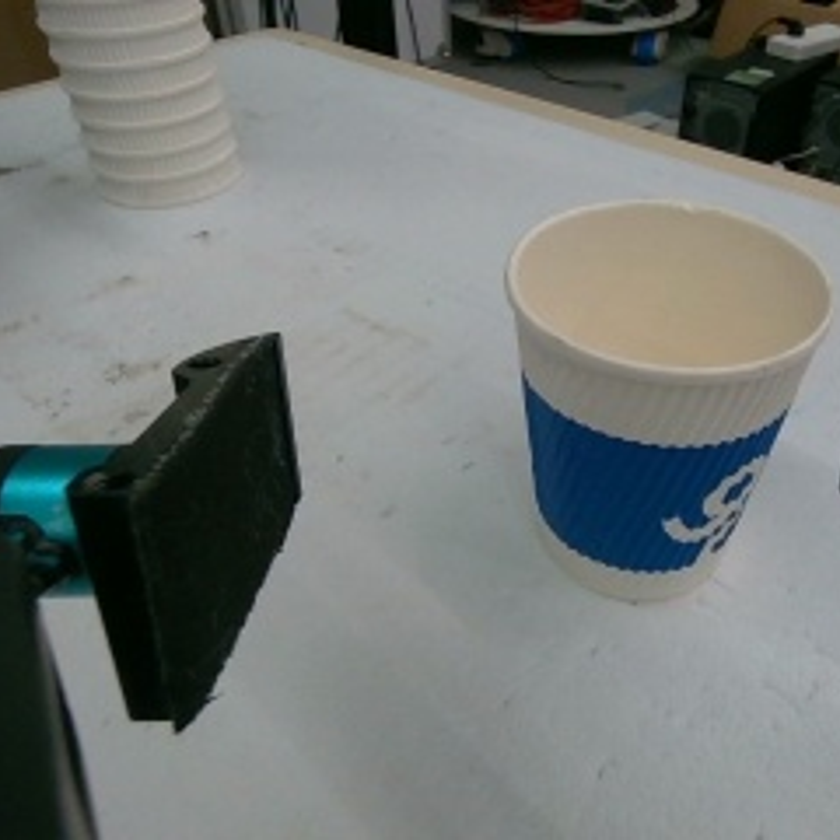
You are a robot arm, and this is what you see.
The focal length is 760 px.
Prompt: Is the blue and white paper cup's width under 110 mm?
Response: yes

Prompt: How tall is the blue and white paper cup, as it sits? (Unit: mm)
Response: 89 mm

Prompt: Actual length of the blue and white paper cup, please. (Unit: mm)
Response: 105 mm

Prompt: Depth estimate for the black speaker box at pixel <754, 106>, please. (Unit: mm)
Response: 1455 mm

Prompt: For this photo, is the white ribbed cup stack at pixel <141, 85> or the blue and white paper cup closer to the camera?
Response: the blue and white paper cup

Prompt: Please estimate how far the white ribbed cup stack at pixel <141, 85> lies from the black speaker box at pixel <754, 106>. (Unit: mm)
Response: 1338 mm

